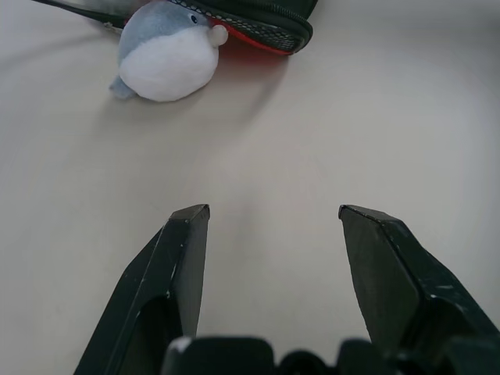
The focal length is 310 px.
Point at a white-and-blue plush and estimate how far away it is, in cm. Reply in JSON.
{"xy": [169, 43], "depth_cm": 21.3}
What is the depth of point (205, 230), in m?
0.099
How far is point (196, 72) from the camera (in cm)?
22.8
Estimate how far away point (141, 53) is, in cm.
21.5
